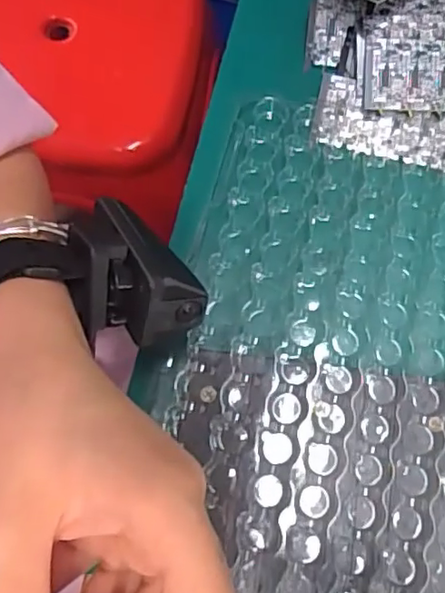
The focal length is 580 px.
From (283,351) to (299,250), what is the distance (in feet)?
0.165

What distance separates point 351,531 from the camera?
25.3 cm

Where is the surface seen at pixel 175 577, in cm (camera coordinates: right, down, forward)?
(-1.1, 7.4, 16.1)

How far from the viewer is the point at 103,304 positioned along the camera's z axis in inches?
9.33

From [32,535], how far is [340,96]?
255mm

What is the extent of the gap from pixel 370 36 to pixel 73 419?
247 mm

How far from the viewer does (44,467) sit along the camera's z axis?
167 mm

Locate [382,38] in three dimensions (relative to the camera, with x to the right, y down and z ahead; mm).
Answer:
(87, -139, 299)

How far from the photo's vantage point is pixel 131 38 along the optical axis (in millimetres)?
636

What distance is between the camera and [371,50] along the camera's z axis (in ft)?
0.982

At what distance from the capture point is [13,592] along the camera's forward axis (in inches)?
6.31

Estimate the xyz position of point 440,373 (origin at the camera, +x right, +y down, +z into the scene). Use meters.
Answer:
(0.104, 0.036, 0.268)

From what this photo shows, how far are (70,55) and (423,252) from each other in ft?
1.640

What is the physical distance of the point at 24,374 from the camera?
0.615 feet

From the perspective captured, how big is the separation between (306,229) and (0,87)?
15.9 centimetres

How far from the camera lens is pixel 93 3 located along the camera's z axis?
641mm

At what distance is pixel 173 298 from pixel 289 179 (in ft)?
0.343

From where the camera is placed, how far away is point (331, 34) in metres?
0.322
